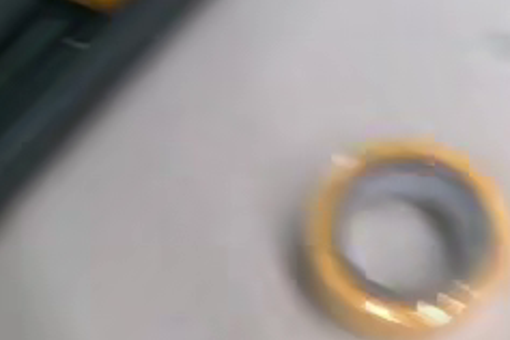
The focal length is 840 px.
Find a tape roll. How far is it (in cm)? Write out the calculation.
Location: (422, 173)
Edge pixels: (411, 143), (411, 338)
Size in the image = 338 - 143 = 195 px
Physical size ~ 4.3 cm
Depth = focal length * physical size / size in the image = 840 * 4.3 / 195 = 18.5 cm
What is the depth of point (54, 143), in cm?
20.3
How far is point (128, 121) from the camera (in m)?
0.212
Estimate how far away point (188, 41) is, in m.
0.218
